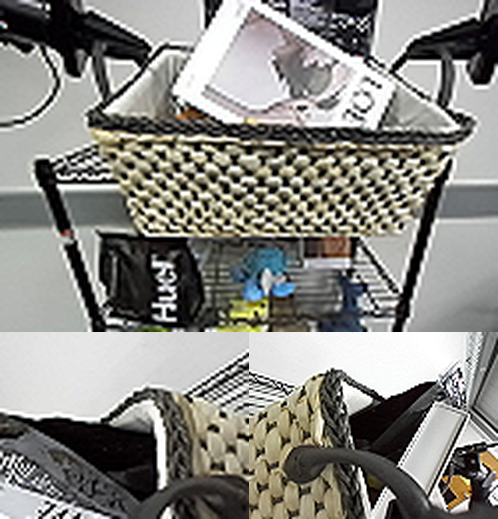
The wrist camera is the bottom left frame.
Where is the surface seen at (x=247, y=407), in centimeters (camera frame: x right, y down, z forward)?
(26.8, -3.9, 63.8)

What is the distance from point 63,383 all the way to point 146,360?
288 millimetres

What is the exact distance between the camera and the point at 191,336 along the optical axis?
56.1cm

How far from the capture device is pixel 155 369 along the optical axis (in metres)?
0.632

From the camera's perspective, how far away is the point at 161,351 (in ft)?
1.955

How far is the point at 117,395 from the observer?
75.4 cm

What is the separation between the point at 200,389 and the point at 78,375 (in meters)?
0.323

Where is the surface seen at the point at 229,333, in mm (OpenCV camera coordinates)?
(197, -175, 546)

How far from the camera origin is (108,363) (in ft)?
2.182

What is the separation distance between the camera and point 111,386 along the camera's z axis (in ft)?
2.402

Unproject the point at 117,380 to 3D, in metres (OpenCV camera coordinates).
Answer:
(-0.022, -0.119, 0.705)

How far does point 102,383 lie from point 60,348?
0.491 feet

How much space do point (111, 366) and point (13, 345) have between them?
1.018ft

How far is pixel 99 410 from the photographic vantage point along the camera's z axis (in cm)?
83.4

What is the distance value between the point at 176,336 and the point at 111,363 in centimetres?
17.0

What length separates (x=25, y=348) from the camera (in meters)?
0.727

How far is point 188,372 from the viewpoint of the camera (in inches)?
24.37
